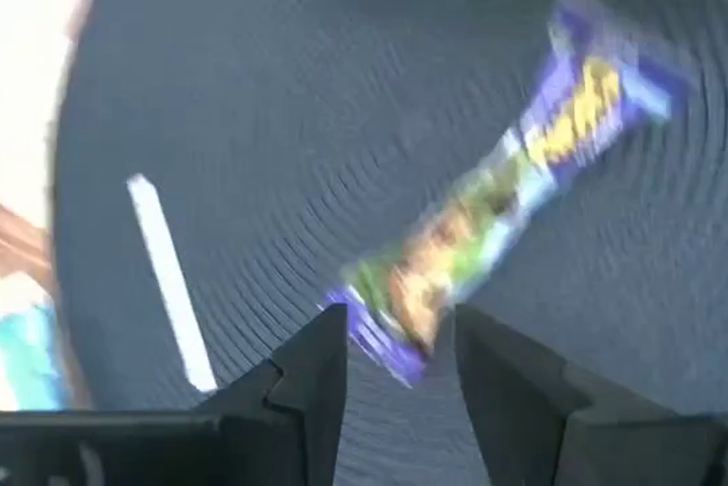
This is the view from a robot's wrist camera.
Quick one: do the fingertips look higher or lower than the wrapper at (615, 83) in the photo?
lower
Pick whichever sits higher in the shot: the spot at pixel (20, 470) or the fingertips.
the fingertips
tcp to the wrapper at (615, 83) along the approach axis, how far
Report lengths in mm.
34
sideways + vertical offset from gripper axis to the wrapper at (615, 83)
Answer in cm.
6 to the right / 6 up
